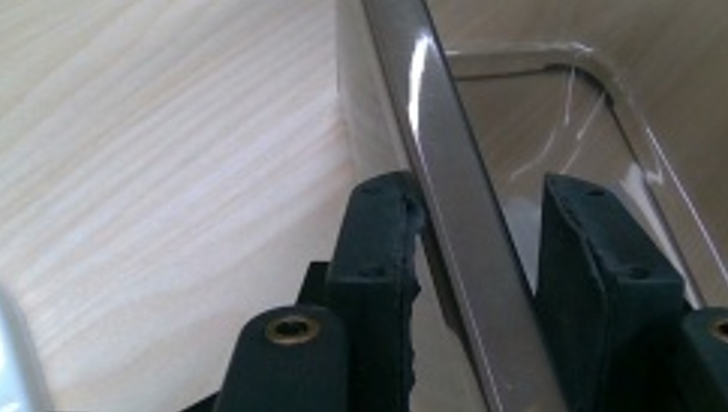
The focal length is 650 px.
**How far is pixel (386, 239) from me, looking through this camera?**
Around 8.6 cm.

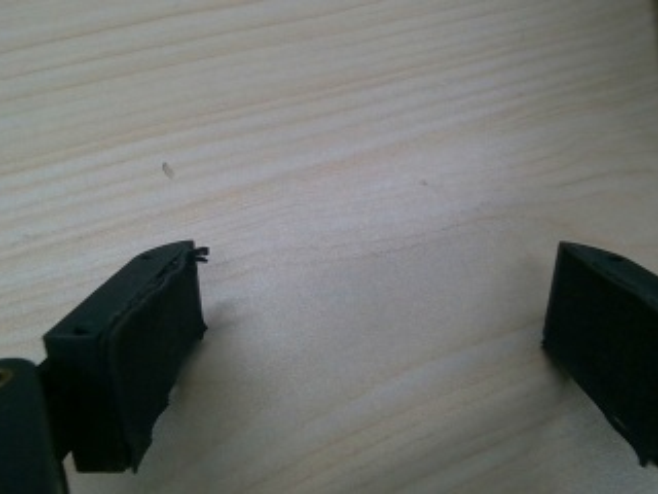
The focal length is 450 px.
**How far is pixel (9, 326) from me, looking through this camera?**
Around 10.6 cm.

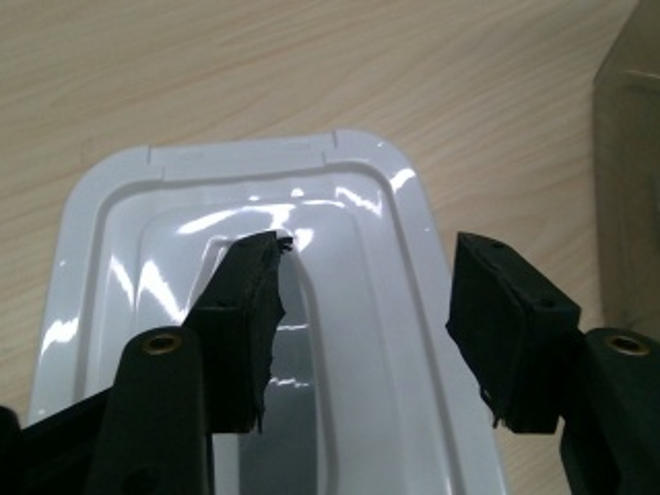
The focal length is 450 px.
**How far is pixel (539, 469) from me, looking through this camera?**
Around 16.9 cm.

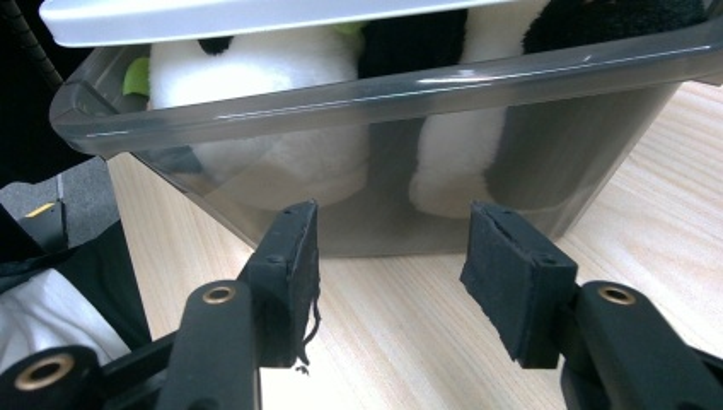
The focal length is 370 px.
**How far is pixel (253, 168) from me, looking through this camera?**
Around 14.7 cm.

